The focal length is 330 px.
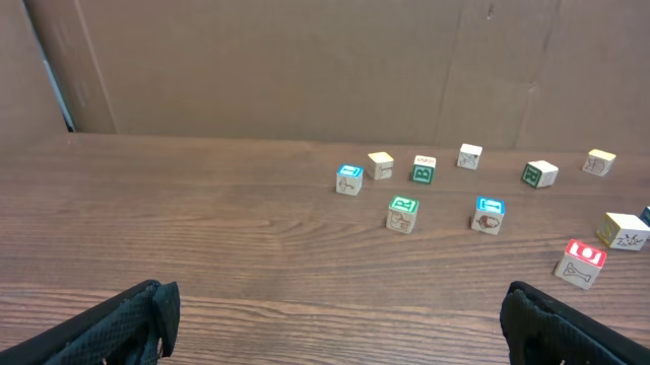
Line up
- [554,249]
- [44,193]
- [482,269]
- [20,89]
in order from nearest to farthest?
1. [482,269]
2. [554,249]
3. [44,193]
4. [20,89]

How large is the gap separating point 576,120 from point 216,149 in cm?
64.2

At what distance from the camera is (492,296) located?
1.010 feet

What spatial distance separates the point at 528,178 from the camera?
494mm

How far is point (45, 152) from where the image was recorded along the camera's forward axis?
1.869ft

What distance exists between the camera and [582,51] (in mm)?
524

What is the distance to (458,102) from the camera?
58.4cm

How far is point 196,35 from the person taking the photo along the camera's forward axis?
1.910ft

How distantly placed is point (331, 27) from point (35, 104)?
0.584 m

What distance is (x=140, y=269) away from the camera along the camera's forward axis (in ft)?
1.091

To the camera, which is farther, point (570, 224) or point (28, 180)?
point (28, 180)

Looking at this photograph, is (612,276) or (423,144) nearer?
(612,276)

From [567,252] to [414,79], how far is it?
0.364m

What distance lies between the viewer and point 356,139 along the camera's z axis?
64.3 centimetres

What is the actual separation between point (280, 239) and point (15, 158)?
1.681 ft

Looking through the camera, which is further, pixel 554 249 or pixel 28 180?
pixel 28 180

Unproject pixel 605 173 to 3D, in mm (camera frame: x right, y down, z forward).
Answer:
(443, -15, 518)

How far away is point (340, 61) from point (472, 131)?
0.274m

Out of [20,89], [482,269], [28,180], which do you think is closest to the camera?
[482,269]

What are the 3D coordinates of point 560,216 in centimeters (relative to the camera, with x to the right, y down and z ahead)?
(30.2, 4.3, 42.2)

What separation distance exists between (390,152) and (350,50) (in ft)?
0.620

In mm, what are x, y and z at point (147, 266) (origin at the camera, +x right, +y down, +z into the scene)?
(-184, 85, 337)

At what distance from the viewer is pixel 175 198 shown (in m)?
0.448
